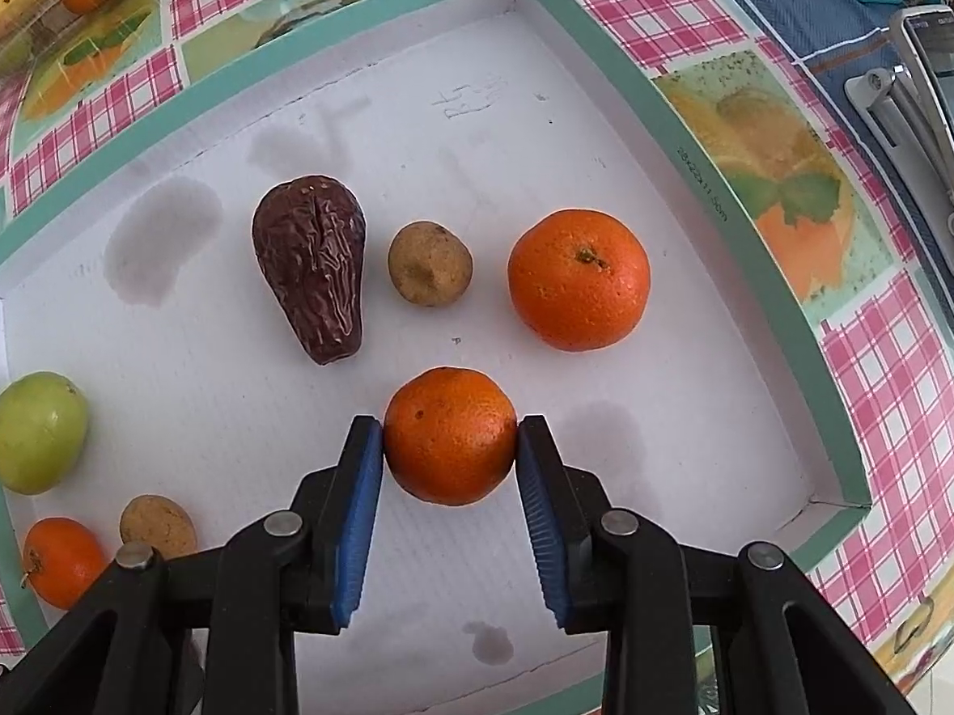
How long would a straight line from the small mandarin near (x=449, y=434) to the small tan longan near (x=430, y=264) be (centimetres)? 4.6
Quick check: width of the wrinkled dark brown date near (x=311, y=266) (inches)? 1.1
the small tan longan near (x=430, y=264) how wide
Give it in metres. 0.025
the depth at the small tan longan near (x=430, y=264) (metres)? 0.129
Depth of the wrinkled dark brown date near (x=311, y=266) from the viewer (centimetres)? 12.8
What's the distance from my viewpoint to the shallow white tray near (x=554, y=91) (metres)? 0.163
